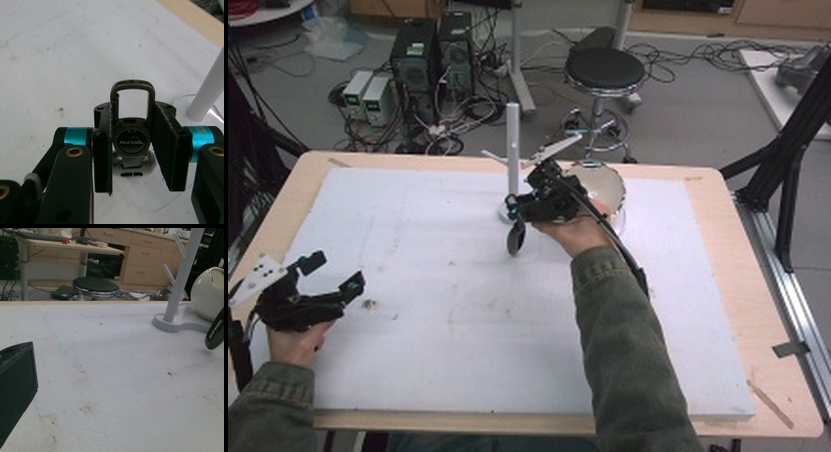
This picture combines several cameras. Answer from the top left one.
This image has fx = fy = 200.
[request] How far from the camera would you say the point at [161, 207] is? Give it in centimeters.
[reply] About 21.0 cm from the camera.
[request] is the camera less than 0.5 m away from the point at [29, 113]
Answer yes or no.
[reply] Yes.
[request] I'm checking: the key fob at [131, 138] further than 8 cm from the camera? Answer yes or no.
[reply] Yes.
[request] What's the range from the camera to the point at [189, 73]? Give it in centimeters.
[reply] The depth is 28.4 cm.
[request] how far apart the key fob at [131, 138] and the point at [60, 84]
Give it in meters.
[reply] It comes to 0.204 m.
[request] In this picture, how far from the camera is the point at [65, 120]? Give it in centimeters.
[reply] 25.8 cm, roughly.
